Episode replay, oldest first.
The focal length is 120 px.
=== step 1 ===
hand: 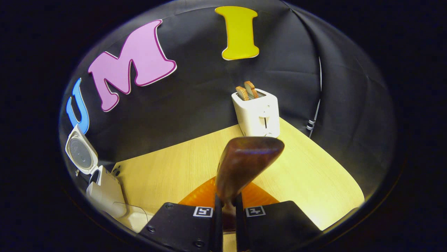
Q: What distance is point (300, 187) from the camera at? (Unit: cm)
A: The depth is 19.1 cm.
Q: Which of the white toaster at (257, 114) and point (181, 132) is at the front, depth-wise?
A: The white toaster at (257, 114), I think.
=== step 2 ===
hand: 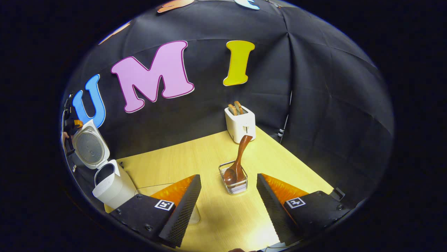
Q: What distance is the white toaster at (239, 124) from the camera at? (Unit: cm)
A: That's 53.7 cm.
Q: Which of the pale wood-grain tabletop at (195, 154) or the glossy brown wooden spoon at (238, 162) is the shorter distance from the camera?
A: Pretty sure it's the glossy brown wooden spoon.
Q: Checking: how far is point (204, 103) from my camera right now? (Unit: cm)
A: Around 57.6 cm.
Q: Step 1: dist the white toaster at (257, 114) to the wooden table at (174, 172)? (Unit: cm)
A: 35.9 cm or so.
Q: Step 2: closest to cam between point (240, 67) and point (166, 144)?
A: Point (240, 67) is closer to the camera.
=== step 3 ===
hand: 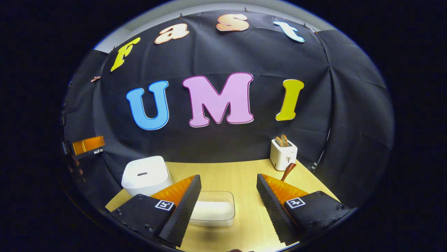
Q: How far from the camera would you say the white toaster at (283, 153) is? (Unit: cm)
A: Depth: 54.1 cm.
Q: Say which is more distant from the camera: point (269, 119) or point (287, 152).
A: Looks like point (269, 119).
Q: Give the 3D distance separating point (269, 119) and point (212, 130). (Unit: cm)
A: That's roughly 33.7 cm.
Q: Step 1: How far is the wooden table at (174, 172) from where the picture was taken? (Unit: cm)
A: I'd say 35.0 cm.
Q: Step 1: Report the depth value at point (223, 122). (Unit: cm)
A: Its depth is about 50.4 cm.
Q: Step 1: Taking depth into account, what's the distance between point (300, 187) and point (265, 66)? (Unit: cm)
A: Roughly 49.4 cm.
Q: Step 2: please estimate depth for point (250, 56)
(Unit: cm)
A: 49.9 cm, roughly.
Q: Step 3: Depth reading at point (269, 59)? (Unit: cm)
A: I'd say 48.1 cm.
